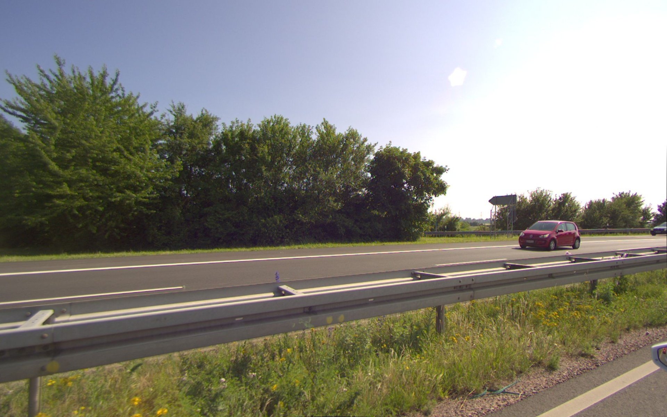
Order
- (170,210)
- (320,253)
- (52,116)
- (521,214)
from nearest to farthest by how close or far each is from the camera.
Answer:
(320,253) < (52,116) < (170,210) < (521,214)

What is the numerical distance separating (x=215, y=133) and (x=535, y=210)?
1552 inches

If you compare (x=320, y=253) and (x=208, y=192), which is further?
(x=208, y=192)

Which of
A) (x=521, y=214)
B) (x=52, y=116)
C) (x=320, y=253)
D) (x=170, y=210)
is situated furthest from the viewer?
(x=521, y=214)

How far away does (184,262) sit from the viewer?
10621 mm

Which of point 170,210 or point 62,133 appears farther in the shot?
point 170,210

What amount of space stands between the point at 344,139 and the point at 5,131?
74.9 feet

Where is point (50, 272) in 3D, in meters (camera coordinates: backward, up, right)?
(-8.85, -1.54, -7.38)

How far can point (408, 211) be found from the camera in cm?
2331

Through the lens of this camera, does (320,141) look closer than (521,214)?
Yes

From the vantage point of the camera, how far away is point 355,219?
21.6 metres

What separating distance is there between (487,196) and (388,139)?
429 inches

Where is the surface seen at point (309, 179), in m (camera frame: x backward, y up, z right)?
(-23.29, 2.03, -1.83)

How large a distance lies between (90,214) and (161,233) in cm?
400

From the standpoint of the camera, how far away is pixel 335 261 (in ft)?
38.0

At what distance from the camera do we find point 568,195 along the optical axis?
45.4m

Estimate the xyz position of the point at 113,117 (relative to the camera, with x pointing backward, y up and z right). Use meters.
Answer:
(-21.96, 5.75, -14.27)

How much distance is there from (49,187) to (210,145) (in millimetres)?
10493

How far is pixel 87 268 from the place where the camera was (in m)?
9.49

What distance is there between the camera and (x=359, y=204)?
23845mm

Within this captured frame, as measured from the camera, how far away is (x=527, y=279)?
477cm

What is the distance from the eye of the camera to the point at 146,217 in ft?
75.8

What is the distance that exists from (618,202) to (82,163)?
5965cm
